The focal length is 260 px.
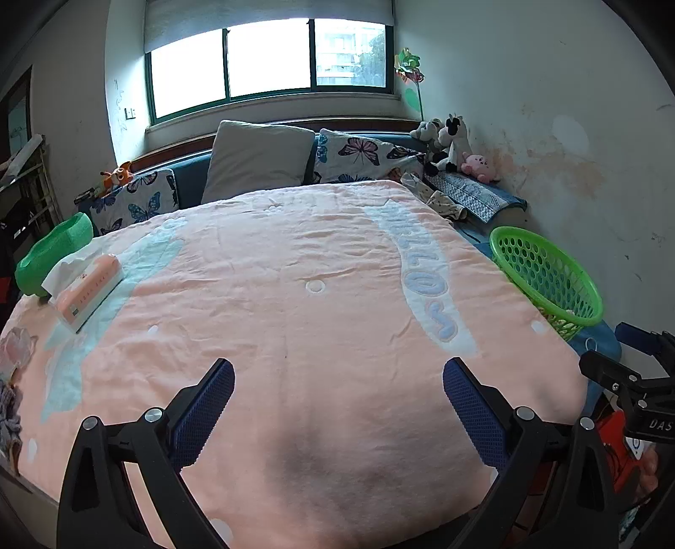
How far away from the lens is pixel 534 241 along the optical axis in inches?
17.17

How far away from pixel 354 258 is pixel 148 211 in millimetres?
1232

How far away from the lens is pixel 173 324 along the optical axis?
281 millimetres

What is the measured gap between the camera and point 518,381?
207 mm

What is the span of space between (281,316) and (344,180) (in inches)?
42.33

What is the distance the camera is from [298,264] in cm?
36.4

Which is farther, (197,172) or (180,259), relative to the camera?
(197,172)

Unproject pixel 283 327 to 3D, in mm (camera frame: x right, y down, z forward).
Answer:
(-58, 43, 277)

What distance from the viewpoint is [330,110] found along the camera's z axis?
1.657 metres

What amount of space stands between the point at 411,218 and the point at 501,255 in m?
0.194

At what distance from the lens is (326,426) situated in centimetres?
19.1

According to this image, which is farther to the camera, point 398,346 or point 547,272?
point 547,272

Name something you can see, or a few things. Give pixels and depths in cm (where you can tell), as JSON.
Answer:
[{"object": "green bowl-like container", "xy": [51, 254]}, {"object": "pink tissue box", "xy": [85, 292]}, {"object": "blanket", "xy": [295, 296], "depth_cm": 31.4}]

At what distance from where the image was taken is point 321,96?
158.7cm

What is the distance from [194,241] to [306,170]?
0.949 metres

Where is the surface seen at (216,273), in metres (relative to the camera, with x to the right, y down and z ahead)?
(-0.178, -0.021, 0.358)

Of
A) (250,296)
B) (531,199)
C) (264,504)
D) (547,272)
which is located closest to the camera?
(264,504)

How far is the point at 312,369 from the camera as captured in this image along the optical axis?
235 millimetres
